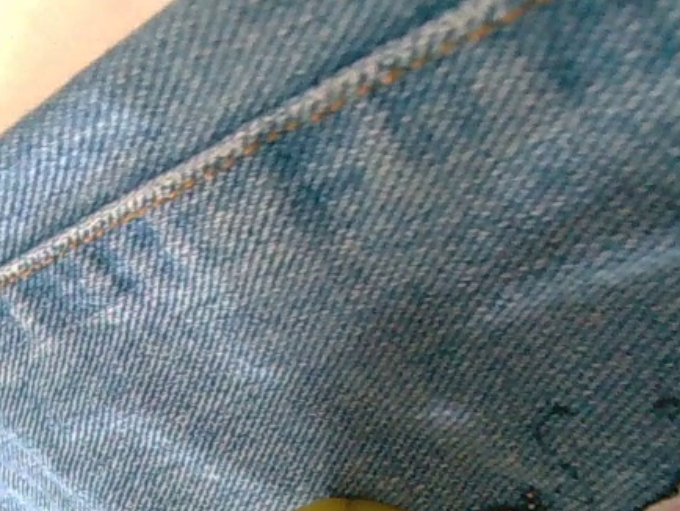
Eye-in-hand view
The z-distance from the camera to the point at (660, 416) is 2.6 inches.
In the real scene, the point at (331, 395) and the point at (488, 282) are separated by 1.0 inches, point to point.
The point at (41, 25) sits 2.8 inches from the camera.
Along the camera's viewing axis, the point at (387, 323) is 2.8 inches out.
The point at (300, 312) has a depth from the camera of 3.0 inches.
